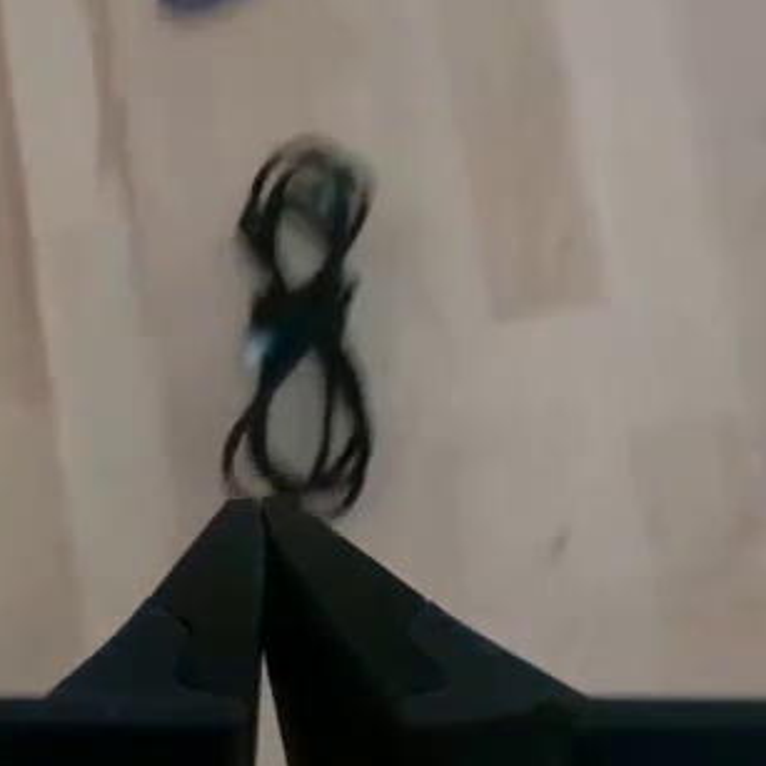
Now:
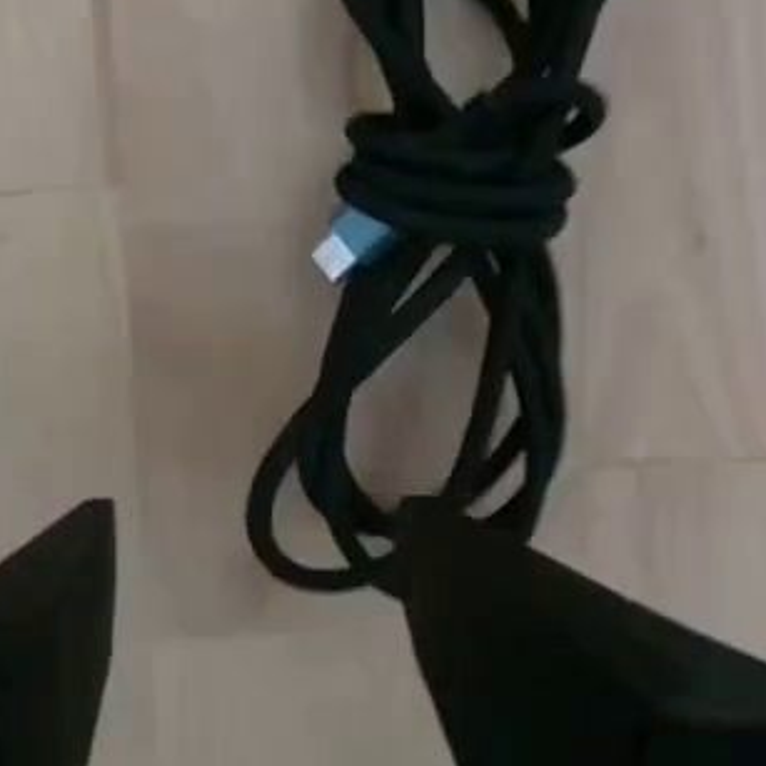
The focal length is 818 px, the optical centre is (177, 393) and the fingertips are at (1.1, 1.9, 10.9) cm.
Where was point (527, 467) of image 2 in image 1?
[353, 449]
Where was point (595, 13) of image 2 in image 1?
[350, 241]
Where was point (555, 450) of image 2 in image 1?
[364, 439]
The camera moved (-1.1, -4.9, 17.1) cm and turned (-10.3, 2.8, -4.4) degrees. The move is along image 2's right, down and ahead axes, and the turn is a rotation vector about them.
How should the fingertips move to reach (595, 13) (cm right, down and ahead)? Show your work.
Match in image 1: (350, 241)
Lens distortion: small
Without the rotation = (350, 241) rotated by (10.3, -2.8, 4.4) degrees = (333, 97)
Parallax in x = 333 − 595 = -262 px
Pixels from centre = 333 − 177 = 156 px
Depth = (focal length × move right − pixels from centre × move ahead) ÷ parallax = (818 × (-1.1) − 156 × 17.1) ÷ (-262) = (-899.8 − 2667.6) ÷ (-262) = -3567.4 ÷ (-262) = 13.6 cm
Right of the camera = (x − centre x) × depth ÷ focal length = (595 − 177) × 13.6 ÷ 818 = 6.9 cm
Down from the camera = (y − centre y) × depth ÷ focal length = (13 − 393) × 13.6 ÷ 818 = -6.3 cm
Offset = (right, down, depth) − fingertips = (6.9, -6.3, 13.6) − (1.1, 1.9, 10.9) = (5.8, -8.2, 2.7) cm
Would the fingertips close on that exact spot? no
